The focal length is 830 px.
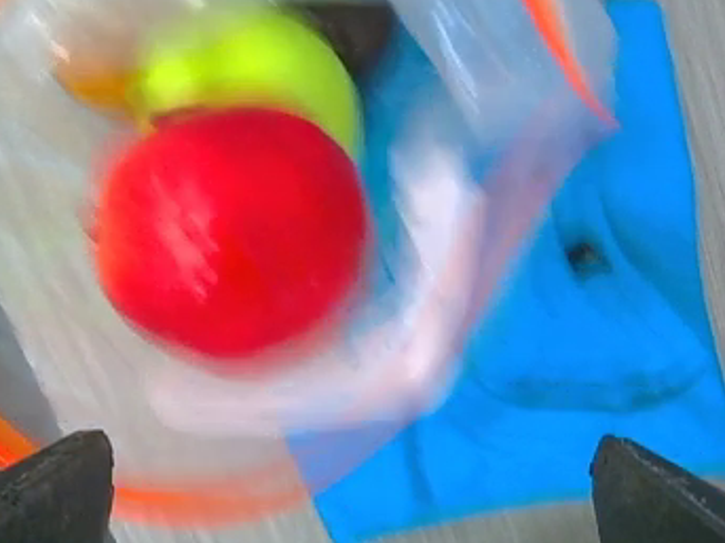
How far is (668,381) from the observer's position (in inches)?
14.73

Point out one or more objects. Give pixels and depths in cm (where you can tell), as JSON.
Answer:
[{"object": "bag", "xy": [434, 250]}, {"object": "red fruit", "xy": [231, 231], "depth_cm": 20.7}]

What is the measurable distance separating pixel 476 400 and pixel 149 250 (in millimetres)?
227

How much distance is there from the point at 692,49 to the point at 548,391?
0.569 ft

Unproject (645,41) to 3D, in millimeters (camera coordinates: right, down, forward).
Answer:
(127, -102, 381)

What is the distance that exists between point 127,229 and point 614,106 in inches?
9.88

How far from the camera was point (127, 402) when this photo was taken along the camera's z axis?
41.3 cm

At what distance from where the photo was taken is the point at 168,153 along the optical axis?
0.214 metres

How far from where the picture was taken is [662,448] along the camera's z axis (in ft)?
1.294

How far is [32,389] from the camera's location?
0.413m

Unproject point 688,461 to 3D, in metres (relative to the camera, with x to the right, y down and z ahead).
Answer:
(0.158, 0.093, 0.394)

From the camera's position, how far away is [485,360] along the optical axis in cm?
39.6

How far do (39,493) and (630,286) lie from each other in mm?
313

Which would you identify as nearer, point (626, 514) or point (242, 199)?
point (626, 514)

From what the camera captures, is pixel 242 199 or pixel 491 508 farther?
pixel 491 508

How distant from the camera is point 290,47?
10.58 inches

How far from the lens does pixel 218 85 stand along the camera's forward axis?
0.257m

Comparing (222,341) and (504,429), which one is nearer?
(222,341)
